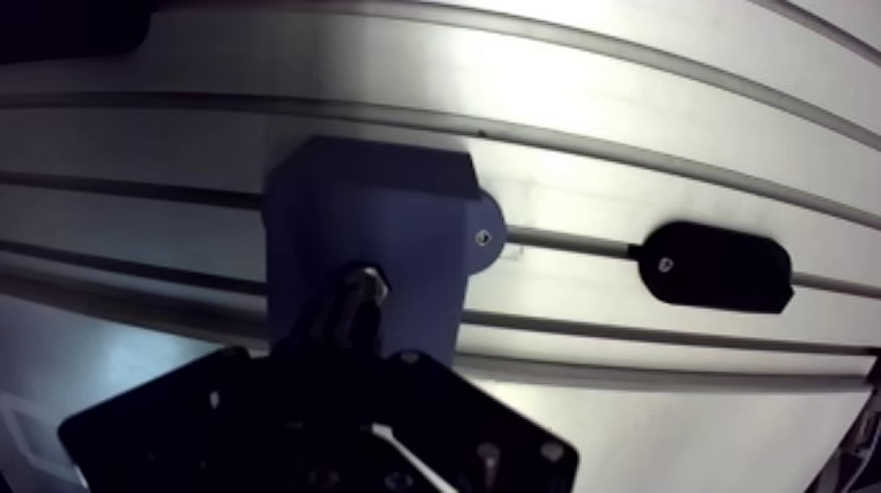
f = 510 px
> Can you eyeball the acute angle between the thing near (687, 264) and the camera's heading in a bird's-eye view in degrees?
88 deg
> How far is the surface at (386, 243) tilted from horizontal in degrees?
2 deg
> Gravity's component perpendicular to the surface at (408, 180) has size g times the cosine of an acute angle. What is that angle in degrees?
89 deg
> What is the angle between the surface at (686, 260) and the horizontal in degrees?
20 deg
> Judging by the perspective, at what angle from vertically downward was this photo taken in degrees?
24 deg
